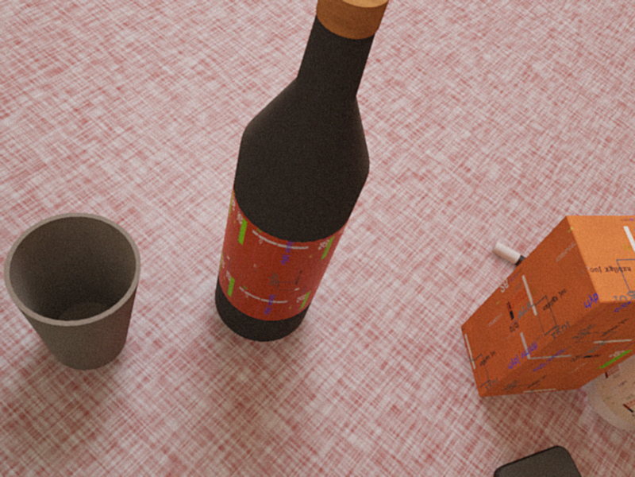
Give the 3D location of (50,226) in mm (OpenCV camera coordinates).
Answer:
(-169, -8, 411)

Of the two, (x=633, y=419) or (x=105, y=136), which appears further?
(x=105, y=136)

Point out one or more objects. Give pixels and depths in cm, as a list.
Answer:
- bottle (298, 179): 34.3 cm
- cup (75, 285): 47.0 cm

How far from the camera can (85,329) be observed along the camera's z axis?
38.7cm

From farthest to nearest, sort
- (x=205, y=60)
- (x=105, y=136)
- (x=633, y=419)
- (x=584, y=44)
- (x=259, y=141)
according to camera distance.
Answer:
(x=584, y=44) > (x=205, y=60) > (x=105, y=136) > (x=633, y=419) > (x=259, y=141)

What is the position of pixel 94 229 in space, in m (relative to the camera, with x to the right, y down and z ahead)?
(-0.146, -0.006, 0.424)

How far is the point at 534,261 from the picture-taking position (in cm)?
44.4

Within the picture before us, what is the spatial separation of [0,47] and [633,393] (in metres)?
0.623

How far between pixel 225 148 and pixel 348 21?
33.8 centimetres

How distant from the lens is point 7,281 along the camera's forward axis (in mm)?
382

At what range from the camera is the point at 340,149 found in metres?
0.338

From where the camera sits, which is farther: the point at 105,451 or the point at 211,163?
the point at 211,163

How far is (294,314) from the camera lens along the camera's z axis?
1.567 feet

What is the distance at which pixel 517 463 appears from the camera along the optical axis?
0.490 m

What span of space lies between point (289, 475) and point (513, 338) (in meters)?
0.188

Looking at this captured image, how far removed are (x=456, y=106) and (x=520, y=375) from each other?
1.055 feet

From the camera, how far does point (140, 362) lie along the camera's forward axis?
0.479m

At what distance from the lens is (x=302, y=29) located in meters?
0.708
